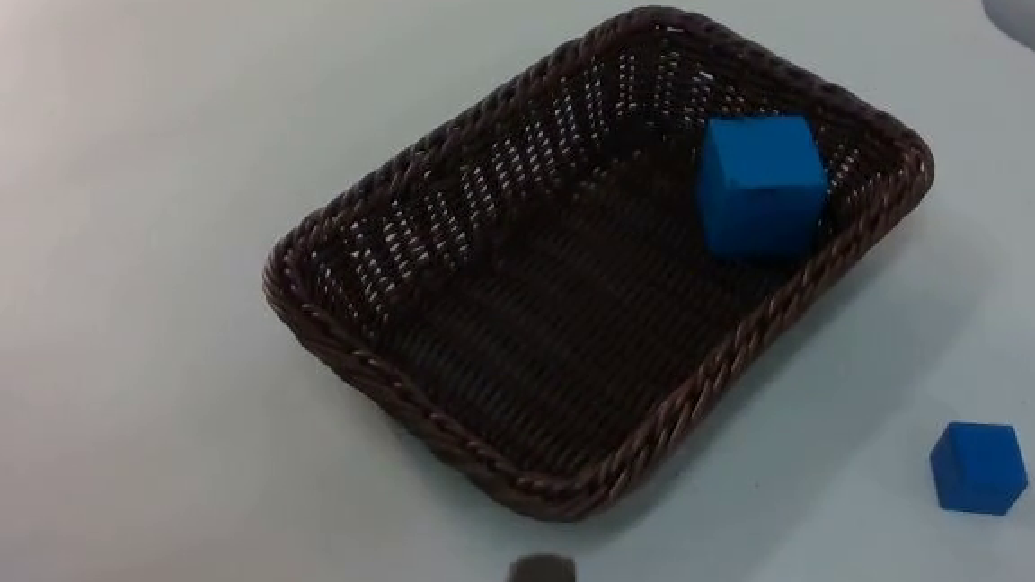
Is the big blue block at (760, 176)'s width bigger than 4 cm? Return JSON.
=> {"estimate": true}
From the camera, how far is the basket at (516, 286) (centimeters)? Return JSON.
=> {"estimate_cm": 54.5}
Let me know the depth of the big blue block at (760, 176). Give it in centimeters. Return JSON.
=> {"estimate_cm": 52.2}
